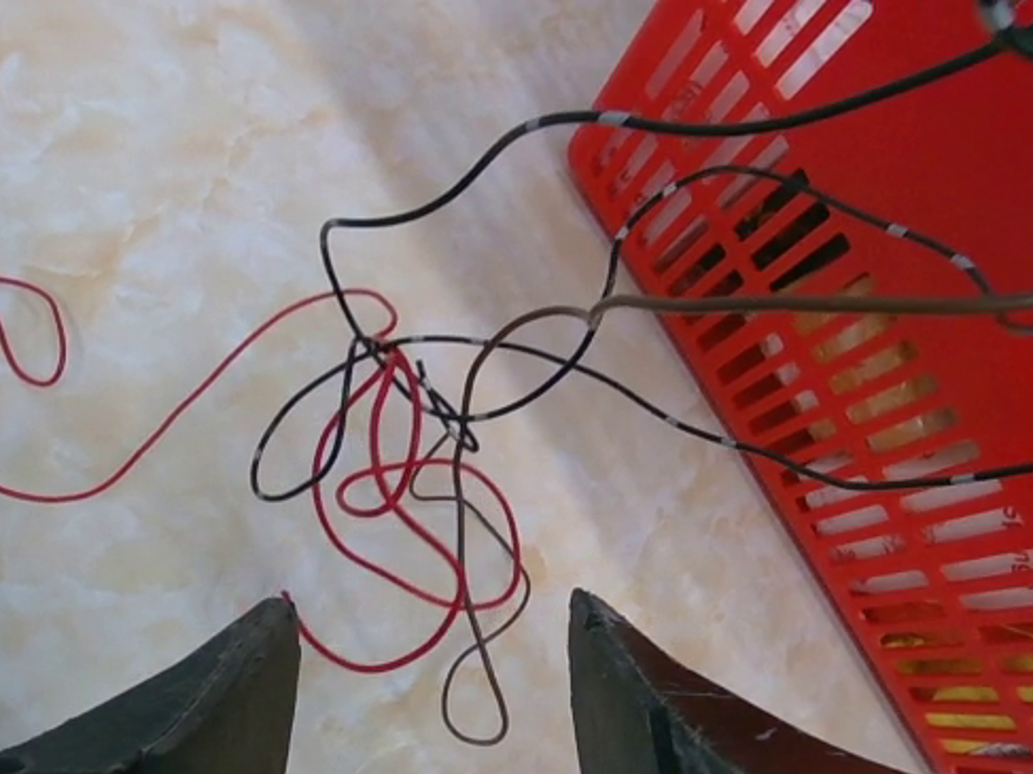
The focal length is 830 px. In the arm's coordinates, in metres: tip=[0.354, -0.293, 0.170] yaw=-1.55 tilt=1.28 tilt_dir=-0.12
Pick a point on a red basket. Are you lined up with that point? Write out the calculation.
Red basket: pixel (957, 588)
Where the gripper would land if it went straight down: (244, 721)
Gap right in the image ≈ 0.274 m
Gap up in the image ≈ 0.060 m
Image right, in the arm's axes = (cos(yaw), sin(yaw)) = (cos(-1.55), sin(-1.55)) = (0.021, -1.000)
Image up, in the arm's axes = (-sin(yaw), cos(yaw)) = (1.000, 0.021)
Move = gap right * image right + gap up * image up = 0.274 * (0.021, -1.000) + 0.060 * (1.000, 0.021) = (0.066, -0.273) m
Goal = tip + move = (0.354, -0.293) + (0.066, -0.273) = (0.420, -0.566) m
Distance to move = sqrt(0.066^2 + (-0.273)^2) = 0.281 m
Lined up (within 0.02 m)? 0.281 >= 0.02, so no
